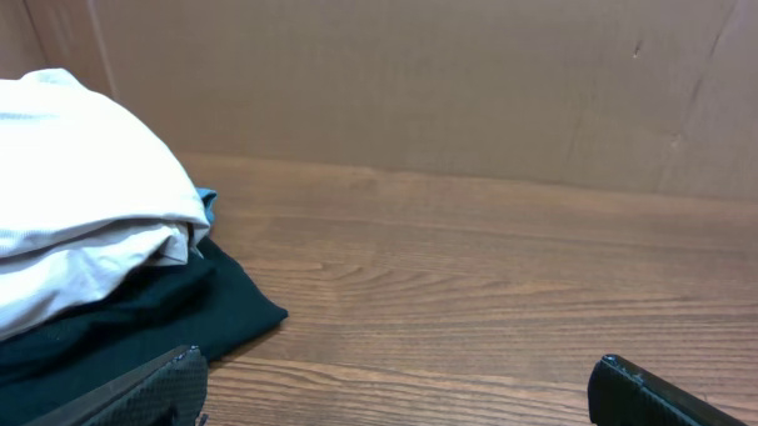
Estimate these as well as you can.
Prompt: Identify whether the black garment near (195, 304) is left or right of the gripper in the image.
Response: left

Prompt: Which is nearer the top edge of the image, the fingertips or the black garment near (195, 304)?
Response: the black garment near (195, 304)

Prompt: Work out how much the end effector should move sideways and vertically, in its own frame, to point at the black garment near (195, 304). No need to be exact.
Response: left 15 cm and down 11 cm

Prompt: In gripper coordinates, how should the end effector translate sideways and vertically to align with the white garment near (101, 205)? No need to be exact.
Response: left 18 cm and down 2 cm

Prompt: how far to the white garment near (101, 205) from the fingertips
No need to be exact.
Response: 23 cm

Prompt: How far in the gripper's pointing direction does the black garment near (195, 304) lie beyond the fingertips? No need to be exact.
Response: 17 cm

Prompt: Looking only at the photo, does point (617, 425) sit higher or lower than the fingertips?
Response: lower

